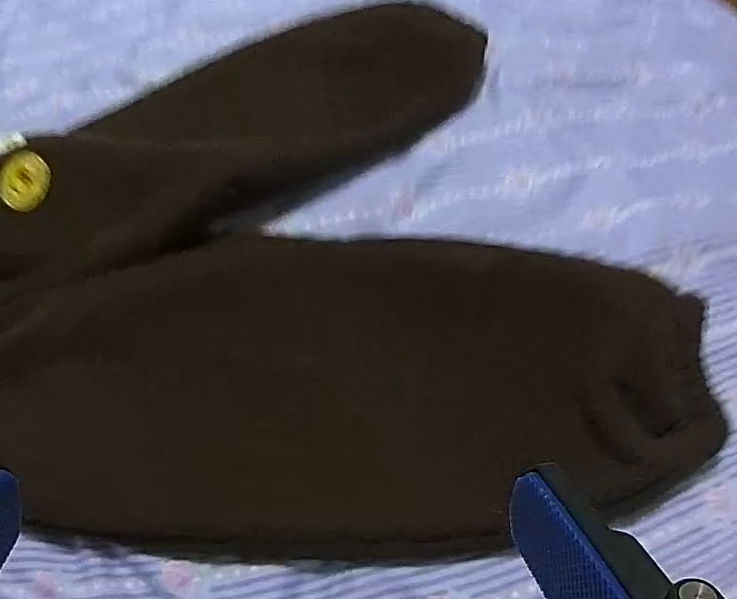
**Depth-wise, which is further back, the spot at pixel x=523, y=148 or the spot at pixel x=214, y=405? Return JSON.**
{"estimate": "spot at pixel x=523, y=148"}

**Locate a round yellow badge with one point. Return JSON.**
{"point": [21, 180]}

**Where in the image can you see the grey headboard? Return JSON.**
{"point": null}

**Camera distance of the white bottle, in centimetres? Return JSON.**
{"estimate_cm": null}

